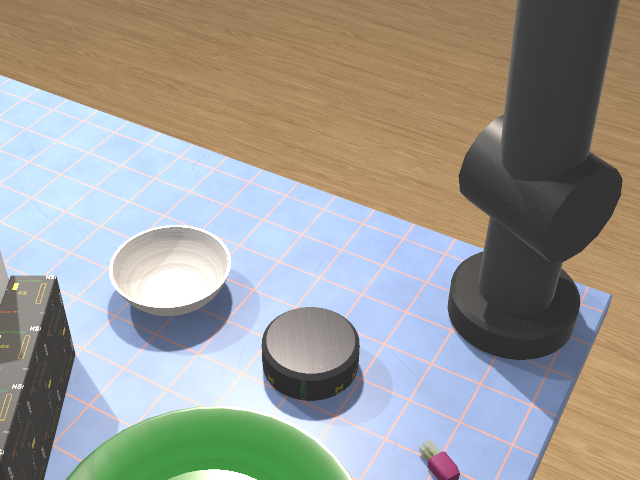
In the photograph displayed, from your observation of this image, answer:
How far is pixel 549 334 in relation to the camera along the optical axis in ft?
2.641

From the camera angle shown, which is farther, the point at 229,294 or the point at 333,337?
the point at 229,294

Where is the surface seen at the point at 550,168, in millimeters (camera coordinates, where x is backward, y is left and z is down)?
(-705, -177, -55)

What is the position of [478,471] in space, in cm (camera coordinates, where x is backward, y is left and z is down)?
(-73.6, -12.7, 18.6)

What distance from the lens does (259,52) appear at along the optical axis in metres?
2.970

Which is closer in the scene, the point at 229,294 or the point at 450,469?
the point at 450,469

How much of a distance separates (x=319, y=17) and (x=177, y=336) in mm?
2468

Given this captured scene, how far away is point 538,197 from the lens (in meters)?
0.712

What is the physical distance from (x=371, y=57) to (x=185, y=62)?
596 mm

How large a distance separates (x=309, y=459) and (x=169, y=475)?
111 millimetres

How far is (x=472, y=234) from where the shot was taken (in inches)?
91.24

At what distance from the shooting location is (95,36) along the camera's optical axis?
3.029 meters

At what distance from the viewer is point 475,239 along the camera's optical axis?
2303mm

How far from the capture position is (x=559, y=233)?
0.725m

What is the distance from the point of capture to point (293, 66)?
2.908 metres

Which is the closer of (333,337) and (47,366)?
(47,366)
